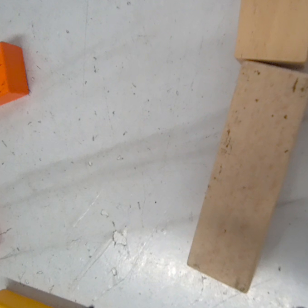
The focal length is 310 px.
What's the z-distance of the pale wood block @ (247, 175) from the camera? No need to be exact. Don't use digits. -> one hundred twenty-seven millimetres
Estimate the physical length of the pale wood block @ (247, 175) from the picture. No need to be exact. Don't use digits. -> eighty-nine millimetres
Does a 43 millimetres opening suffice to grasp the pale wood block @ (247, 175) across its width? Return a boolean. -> true
